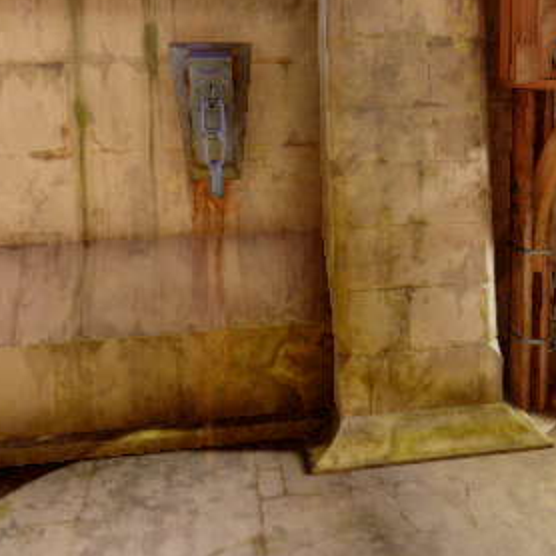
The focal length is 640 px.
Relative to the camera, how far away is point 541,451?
4325mm

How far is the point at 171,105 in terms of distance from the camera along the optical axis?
4.36 metres

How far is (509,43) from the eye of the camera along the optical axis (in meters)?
4.04

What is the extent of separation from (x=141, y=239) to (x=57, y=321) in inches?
29.4

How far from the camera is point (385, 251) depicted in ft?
13.8

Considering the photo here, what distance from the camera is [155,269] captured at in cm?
457

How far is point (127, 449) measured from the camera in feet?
14.8

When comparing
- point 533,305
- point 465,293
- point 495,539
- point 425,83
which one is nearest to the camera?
point 495,539

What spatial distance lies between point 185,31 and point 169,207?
124 centimetres

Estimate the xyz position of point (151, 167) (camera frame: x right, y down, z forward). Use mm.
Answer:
(-880, -798, 4482)

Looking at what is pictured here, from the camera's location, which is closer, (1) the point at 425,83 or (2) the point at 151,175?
(1) the point at 425,83

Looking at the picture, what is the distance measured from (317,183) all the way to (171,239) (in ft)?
3.66

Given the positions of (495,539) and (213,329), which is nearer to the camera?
(495,539)

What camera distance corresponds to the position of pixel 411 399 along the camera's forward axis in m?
4.42

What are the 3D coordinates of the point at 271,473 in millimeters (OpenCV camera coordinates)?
(-23, 1141, 4277)

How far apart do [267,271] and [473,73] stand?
1969mm

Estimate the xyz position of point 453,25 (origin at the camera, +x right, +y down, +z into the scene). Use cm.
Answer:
(117, -168, 395)

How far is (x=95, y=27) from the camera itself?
4155mm

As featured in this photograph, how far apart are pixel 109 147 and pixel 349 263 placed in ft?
6.00

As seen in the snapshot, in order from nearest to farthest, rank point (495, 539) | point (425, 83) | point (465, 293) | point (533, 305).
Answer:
point (495, 539) < point (425, 83) < point (465, 293) < point (533, 305)

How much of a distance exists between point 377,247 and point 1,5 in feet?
9.67

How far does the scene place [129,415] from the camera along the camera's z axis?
15.0 ft
